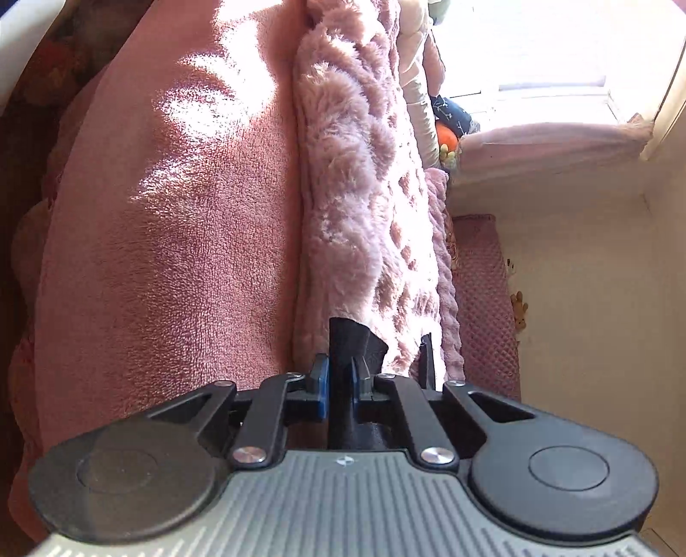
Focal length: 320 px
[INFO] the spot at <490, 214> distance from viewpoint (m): 2.34
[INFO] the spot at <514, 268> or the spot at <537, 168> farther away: spot at <514, 268>
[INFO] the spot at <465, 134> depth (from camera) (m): 1.55
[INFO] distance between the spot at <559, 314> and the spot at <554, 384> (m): 0.56
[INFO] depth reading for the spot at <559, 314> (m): 2.11
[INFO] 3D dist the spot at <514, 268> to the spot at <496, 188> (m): 0.83
